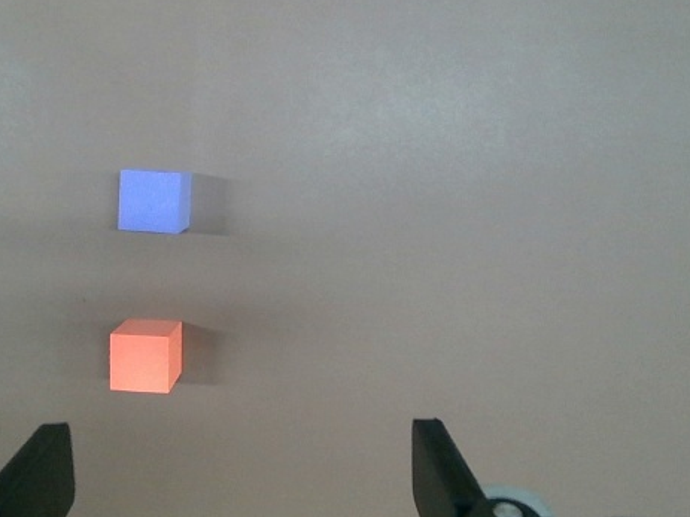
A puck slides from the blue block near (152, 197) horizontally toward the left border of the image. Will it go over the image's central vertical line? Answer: No
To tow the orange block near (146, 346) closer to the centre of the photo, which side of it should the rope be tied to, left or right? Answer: Right
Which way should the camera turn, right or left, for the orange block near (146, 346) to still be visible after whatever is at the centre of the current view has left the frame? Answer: Left
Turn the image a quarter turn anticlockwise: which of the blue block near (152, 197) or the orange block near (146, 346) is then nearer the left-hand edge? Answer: The blue block
